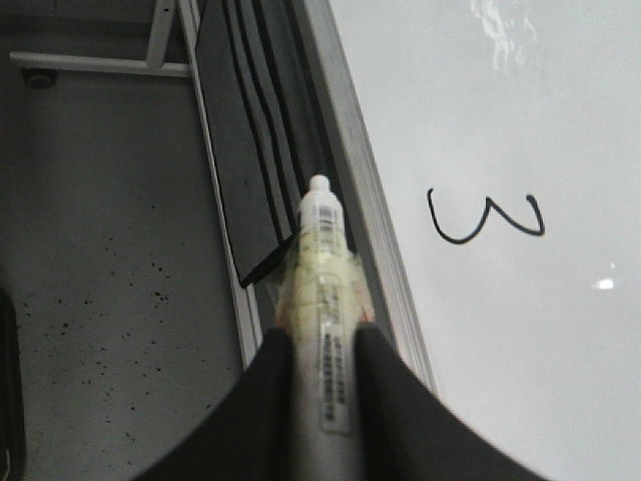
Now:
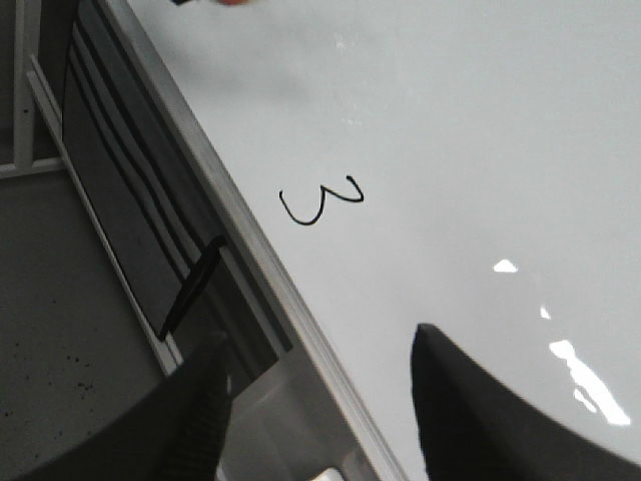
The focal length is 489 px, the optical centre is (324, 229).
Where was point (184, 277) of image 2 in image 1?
[284, 237]
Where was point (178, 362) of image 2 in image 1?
[253, 314]
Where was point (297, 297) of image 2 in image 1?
[416, 326]
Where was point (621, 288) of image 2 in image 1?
out of view
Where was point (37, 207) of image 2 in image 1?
[157, 110]
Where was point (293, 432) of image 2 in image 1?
hidden
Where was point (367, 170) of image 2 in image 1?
[558, 194]
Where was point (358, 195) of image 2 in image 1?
[536, 226]
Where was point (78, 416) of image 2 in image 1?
[149, 322]
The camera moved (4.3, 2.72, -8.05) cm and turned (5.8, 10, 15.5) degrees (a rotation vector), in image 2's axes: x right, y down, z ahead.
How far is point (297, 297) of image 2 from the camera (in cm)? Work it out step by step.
Match in image 1: (416, 326)
Lens distortion: small
With the camera's turn undone = (416, 326) rotated by (-5.8, -10, -15.5) degrees = (361, 358)
Shift in x = 361 − 297 = 64 px
Pixels from centre = 361 − 324 = 37 px
Depth = (focal length × move right − pixels from centre × move ahead) / shift = (489 × 4.3 − 37 × (-8.05)) / 64 = (2102.7 − (-297.85)) / 64 = 2400.55 / 64 = 37.5 cm
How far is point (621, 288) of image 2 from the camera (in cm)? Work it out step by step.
Match in image 1: out of view, so can't triangulate
Estimated depth ≈ 29.6 cm
